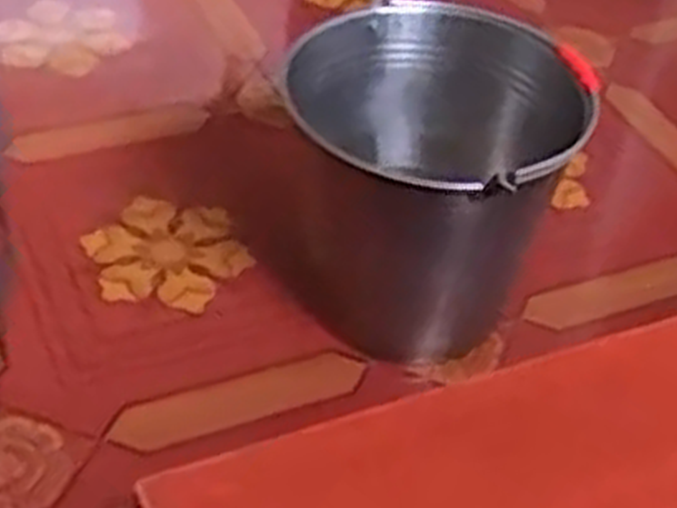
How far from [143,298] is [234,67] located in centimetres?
51.5

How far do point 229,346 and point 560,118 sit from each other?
1.418 ft

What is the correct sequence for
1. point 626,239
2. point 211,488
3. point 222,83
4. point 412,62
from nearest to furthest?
point 211,488, point 412,62, point 626,239, point 222,83

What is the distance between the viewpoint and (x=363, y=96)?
1.37 m

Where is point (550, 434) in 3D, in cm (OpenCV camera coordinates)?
(6.1, 5.2, 36.0)

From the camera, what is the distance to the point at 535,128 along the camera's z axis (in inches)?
52.87

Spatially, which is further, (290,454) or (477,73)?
(477,73)

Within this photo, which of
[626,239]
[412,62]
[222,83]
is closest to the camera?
[412,62]

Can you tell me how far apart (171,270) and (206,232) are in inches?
2.47

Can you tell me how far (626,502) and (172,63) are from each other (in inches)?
62.99

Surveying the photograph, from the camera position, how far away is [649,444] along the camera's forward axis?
358 mm

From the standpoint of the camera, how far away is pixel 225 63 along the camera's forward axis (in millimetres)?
1810

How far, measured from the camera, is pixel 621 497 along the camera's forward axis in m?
0.34

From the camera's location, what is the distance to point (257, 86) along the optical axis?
1.78m

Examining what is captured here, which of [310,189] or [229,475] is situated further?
[310,189]

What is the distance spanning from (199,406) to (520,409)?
98.5cm

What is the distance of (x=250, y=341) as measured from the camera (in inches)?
53.84

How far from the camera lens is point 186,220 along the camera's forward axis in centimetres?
146.8

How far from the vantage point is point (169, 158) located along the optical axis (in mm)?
1530

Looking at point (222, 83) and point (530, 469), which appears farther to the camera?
point (222, 83)

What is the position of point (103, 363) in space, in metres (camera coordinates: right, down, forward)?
(-0.250, 0.116, 1.358)

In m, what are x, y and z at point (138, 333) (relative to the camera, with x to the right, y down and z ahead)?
(-0.218, 0.086, 1.387)

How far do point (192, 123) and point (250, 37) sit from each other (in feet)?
0.85
